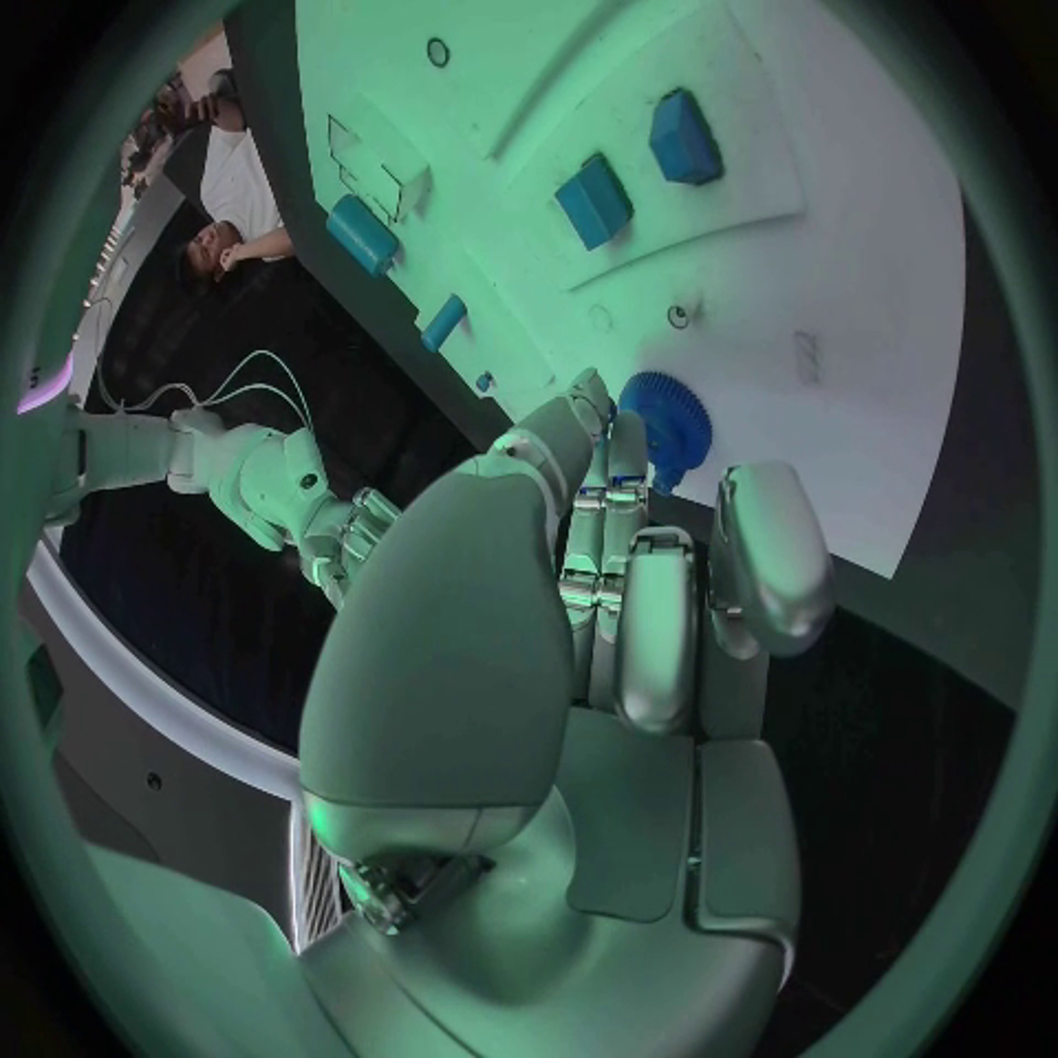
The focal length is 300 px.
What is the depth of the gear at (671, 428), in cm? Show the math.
Actual span ~ 5.3 cm
Opposite edges: (647, 372), (689, 471)
Span in pixels = sqrt((689 - 647)**2 + (471 - 372)**2) = 108 px
Depth = focal length * actual span / span in pixels = 300 * 5.3 / 108 = 14.7 cm
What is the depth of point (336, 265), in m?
0.34
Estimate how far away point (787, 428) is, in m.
0.11
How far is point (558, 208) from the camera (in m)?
0.10
